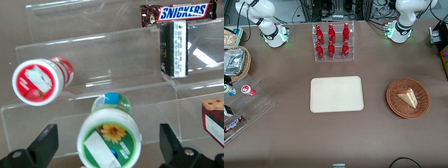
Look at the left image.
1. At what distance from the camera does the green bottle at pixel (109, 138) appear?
~14.5 cm
